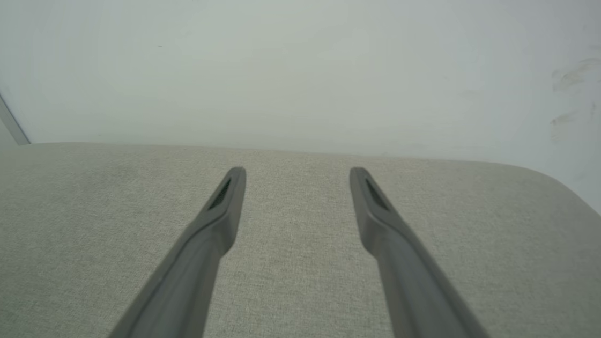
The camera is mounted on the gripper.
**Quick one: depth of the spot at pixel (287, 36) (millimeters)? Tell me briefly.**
Somewhere near 505 millimetres.

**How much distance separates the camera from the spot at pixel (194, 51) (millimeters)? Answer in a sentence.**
That's 542 millimetres.

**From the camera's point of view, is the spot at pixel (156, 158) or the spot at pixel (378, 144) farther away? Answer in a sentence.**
The more distant is the spot at pixel (378, 144).

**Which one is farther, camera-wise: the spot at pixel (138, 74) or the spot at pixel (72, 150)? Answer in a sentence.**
The spot at pixel (138, 74) lies farther out.

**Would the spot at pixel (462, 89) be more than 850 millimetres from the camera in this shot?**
no

